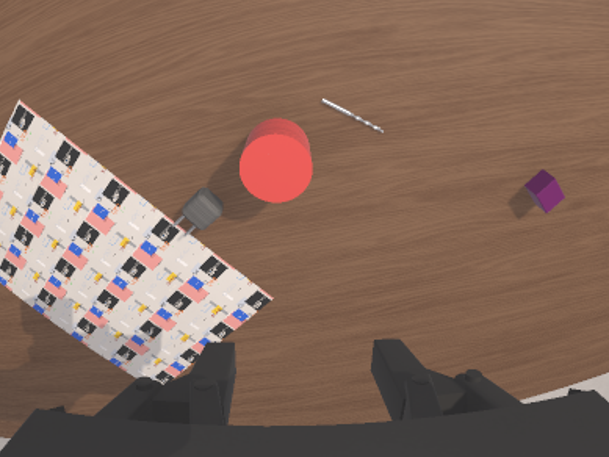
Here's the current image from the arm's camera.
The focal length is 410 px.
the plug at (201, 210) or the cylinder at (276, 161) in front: cylinder
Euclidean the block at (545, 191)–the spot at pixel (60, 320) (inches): 20
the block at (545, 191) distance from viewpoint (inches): 12
